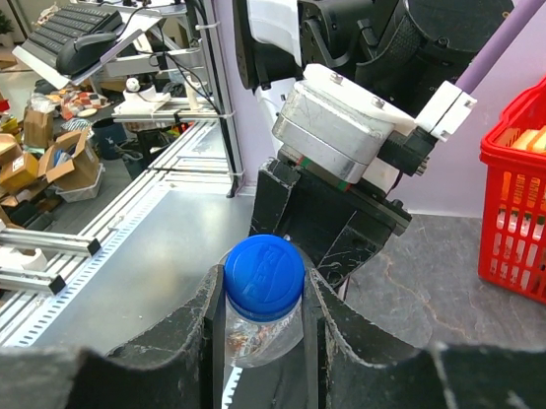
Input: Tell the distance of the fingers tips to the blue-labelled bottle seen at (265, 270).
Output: The fingertips are 1.5 cm from the blue-labelled bottle seen at (265, 270).
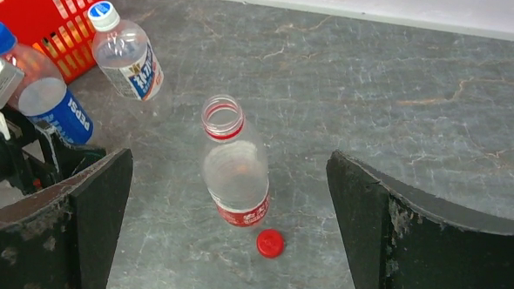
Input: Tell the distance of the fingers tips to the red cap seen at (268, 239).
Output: The fingertips are 28.5 cm from the red cap seen at (268, 239).
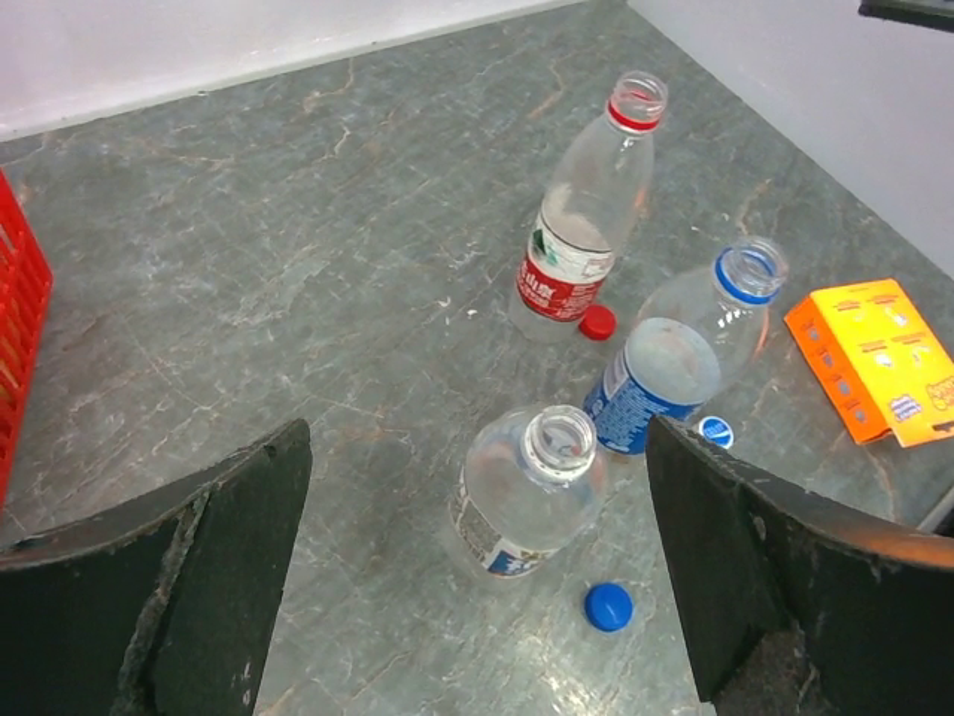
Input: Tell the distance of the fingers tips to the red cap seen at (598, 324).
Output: The fingertips are 37.3 cm from the red cap seen at (598, 324).
